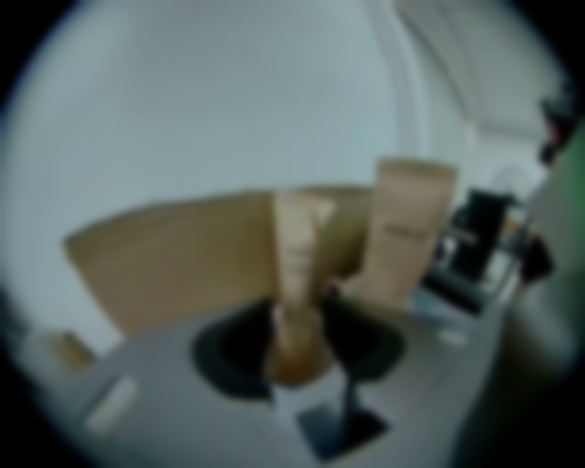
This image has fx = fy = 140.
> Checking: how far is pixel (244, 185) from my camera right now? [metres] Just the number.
0.145
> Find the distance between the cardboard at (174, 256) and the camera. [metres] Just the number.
0.114
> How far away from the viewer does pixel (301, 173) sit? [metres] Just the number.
0.167
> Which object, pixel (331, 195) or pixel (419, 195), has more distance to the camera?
pixel (331, 195)
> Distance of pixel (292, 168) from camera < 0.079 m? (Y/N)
N
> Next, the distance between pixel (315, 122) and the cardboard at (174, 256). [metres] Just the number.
0.229
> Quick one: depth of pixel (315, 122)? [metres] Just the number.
0.152
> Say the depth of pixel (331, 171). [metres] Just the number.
0.183
